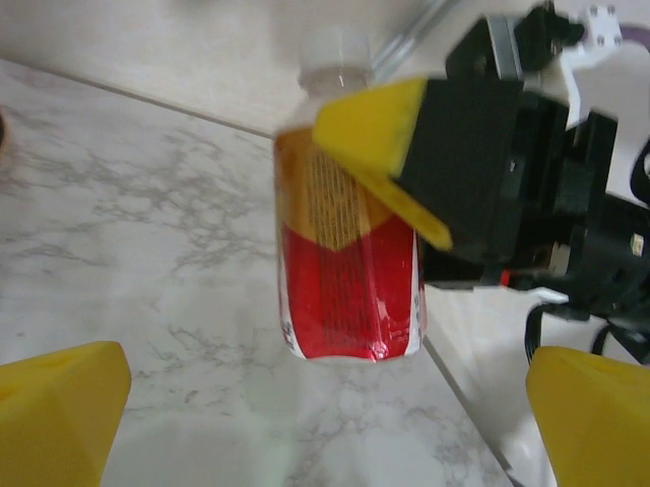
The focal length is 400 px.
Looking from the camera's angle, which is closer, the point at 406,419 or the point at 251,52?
the point at 406,419

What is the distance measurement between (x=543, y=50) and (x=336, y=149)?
11.0cm

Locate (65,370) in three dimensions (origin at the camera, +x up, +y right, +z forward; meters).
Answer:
(-0.025, -0.050, 0.077)

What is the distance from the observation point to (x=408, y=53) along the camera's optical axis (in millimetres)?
700

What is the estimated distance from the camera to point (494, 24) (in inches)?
7.05

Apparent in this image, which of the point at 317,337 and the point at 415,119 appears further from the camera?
the point at 317,337

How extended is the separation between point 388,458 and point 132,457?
27.2 cm

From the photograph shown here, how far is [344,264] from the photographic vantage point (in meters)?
0.145

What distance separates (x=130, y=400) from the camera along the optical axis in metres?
0.286

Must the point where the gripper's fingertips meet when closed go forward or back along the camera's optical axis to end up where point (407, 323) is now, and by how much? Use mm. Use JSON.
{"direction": "forward", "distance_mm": 49}

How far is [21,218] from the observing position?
0.314 meters

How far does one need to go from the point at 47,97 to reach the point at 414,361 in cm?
56.7

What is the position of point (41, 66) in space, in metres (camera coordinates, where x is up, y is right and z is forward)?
(0.196, -0.316, 0.440)

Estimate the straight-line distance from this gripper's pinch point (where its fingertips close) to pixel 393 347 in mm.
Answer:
54

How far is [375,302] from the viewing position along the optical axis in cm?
14.3

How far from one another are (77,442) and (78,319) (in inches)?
10.13

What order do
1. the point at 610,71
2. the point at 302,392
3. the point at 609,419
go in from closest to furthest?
the point at 609,419, the point at 302,392, the point at 610,71

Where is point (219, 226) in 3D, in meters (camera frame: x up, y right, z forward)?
(0.018, -0.124, 0.476)

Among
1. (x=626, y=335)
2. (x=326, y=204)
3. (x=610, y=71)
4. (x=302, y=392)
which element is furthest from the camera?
(x=610, y=71)

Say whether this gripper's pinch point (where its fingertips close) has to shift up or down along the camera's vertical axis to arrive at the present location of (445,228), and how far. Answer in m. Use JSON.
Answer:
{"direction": "up", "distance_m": 0.034}

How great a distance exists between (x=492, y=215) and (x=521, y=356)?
0.574m

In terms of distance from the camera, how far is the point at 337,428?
1.325 ft

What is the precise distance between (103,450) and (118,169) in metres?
0.393

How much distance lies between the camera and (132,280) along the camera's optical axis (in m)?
0.348

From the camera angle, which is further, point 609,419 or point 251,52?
point 251,52

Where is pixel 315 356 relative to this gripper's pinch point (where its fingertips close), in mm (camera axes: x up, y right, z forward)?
(-13, -4, 53)

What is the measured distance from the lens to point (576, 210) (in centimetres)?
13.1
